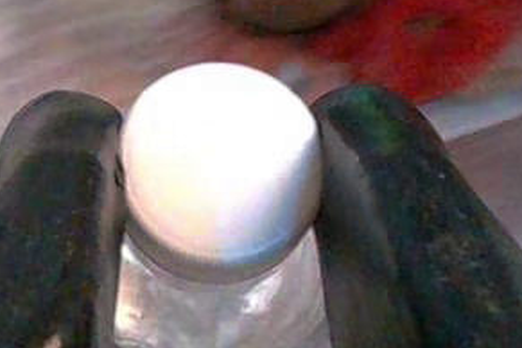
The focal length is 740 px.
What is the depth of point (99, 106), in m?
0.095
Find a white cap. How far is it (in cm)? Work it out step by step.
Position in the image: (219, 140)
Endpoints: (221, 63), (221, 278)
Span in the image = 278 - 63 = 215 px
Real span ≈ 2.7 cm
Distance from the camera = focal length × real span / span in the image = 740 × 2.7 / 215 = 9.3 cm
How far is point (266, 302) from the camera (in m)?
0.109
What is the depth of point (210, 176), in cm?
8.8
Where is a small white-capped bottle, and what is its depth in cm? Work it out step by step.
Position in the image: (219, 284)
Endpoints: (130, 218), (313, 218)
Span in the image = 313 - 130 = 183 px
Real span ≈ 2.2 cm
Distance from the camera = focal length × real span / span in the image = 740 × 2.2 / 183 = 8.9 cm
